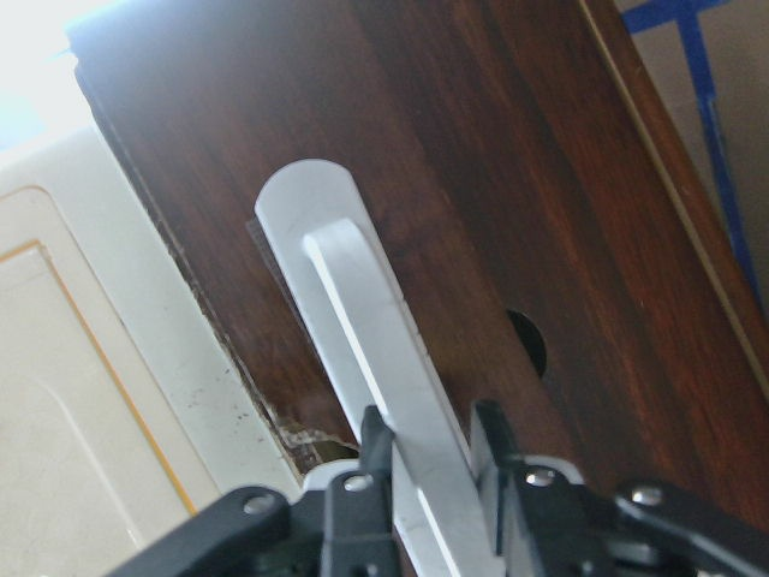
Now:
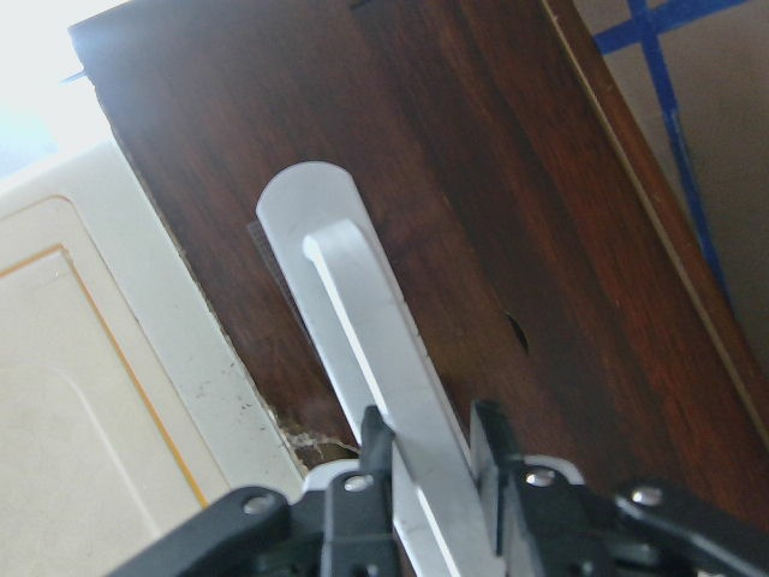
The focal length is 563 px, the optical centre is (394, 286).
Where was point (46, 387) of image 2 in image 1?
[23, 396]
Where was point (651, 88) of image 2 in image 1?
[686, 71]
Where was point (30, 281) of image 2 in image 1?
[4, 281]
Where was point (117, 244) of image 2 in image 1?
[99, 240]
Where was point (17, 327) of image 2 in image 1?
out of view
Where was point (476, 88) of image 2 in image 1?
[493, 69]
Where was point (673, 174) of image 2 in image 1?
[705, 166]
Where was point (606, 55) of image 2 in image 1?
[635, 35]
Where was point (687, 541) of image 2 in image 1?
on the gripper
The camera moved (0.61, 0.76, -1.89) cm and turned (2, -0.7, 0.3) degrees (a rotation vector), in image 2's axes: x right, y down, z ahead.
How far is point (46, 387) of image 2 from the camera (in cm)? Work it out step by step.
Match in image 1: (23, 396)
Lens distortion: small
With the camera's turn undone = (23, 396) rotated by (-2, 0.7, -0.3) degrees = (31, 418)
Shift in y = 418 - 387 = 31 px
Pixels from centre = 418 - 286 = 132 px
Depth = (focal length * move down - pixels from centre * move ahead) / shift = (563 * 0.76 - 132 * (-1.89)) / 31 = (427.88 - (-249.48)) / 31 = 677.36 / 31 = 21.9 cm
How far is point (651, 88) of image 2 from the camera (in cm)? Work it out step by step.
Match in image 1: (686, 71)
Lens distortion: small
With the camera's turn undone = (686, 71) rotated by (-2, 0.7, -0.3) degrees = (690, 90)
Shift in x = 690 - 651 = 39 px
Pixels from centre = 690 - 394 = 296 px
Depth = (focal length * move right - pixels from centre * move ahead) / shift = (563 * 0.61 - 296 * (-1.89)) / 39 = (343.43 - (-559.44)) / 39 = 902.87 / 39 = 23.2 cm
